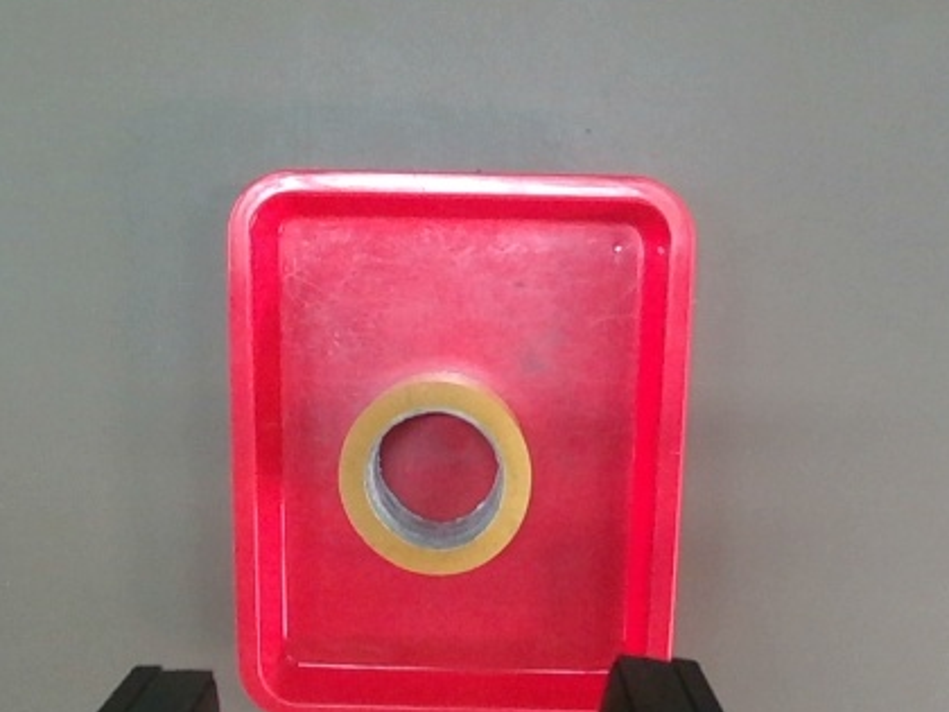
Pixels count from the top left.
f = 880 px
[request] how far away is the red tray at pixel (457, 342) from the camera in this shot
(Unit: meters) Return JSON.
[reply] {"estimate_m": 0.530}
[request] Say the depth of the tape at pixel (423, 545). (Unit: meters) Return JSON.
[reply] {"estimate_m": 0.504}
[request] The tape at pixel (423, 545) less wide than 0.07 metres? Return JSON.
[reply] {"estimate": false}
